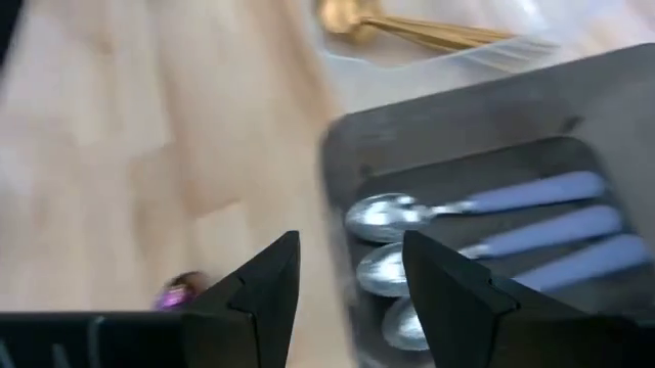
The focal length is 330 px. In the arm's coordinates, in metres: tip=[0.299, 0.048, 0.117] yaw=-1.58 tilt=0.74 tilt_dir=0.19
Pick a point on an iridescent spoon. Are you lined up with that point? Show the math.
Iridescent spoon: pixel (390, 214)
Going straight down, the gripper lands at: (373, 276)
Offset right in the image: about 0.014 m
Offset up in the image: about 0.042 m
Image right, in the arm's axes = (cos(yaw), sin(yaw)) = (cos(-1.58), sin(-1.58)) = (-0.009, -1.000)
Image up, in the arm's axes = (-sin(yaw), cos(yaw)) = (1.000, -0.009)
Move = offset right * image right + offset up * image up = 0.014 * (-0.009, -1.000) + 0.042 * (1.000, -0.009) = (0.042, -0.014) m
New position = tip + move = (0.299, 0.048) + (0.042, -0.014) = (0.341, 0.034) m
Distance to move = sqrt(0.042^2 + (-0.014)^2) = 0.044 m
Lined up (within 0.02 m)? 0.044 >= 0.02, so no
